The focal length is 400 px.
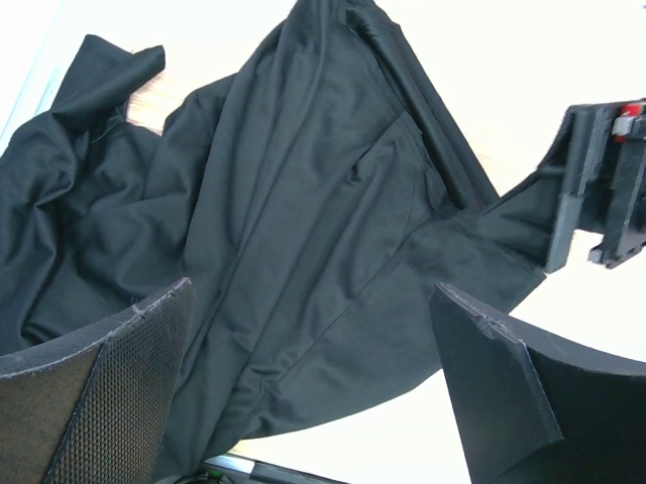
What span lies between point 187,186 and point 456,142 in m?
0.26

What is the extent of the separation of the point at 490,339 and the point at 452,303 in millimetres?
27

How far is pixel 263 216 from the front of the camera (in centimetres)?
36.2

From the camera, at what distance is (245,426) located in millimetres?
340

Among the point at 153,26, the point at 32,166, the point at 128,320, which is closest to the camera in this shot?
the point at 128,320

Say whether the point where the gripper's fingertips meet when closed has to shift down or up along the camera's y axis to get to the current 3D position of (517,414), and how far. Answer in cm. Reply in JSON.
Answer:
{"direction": "down", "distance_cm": 2.0}

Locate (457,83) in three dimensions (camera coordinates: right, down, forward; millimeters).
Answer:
(137, -165, 404)

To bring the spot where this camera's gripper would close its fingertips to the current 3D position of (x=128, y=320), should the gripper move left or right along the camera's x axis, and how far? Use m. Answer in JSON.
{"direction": "left", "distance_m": 0.049}

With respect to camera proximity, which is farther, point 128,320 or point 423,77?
point 423,77

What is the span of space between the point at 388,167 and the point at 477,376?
295 mm

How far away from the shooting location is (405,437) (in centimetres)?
35.9

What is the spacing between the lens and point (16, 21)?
1.161ft

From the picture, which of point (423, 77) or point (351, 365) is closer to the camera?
point (351, 365)

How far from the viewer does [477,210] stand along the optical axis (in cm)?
37.9

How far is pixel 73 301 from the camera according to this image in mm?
333

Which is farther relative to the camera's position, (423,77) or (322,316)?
(423,77)

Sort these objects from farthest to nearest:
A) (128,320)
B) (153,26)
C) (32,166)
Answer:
(153,26) → (32,166) → (128,320)

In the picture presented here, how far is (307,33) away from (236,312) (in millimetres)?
275

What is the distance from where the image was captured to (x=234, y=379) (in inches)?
13.24

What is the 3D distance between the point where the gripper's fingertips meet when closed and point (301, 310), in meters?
0.21

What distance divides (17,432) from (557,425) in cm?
9.3

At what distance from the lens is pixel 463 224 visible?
37.3 centimetres

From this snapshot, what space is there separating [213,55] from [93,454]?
369 millimetres

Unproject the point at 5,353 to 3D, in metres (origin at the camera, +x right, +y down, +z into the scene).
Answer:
(-0.258, 0.089, 0.318)

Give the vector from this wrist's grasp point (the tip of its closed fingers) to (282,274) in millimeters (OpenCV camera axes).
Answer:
(-34, 9, 209)

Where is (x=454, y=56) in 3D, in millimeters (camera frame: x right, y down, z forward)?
(135, -193, 406)

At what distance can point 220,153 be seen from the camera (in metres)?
0.36
